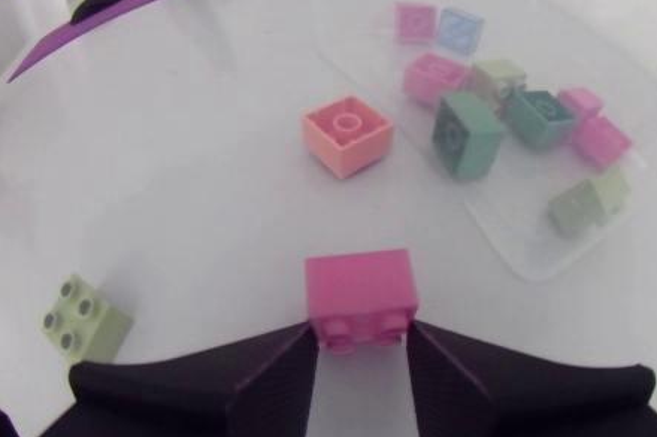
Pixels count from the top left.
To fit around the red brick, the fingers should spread 37 millimeters.
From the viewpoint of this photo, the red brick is 142 millimeters away.
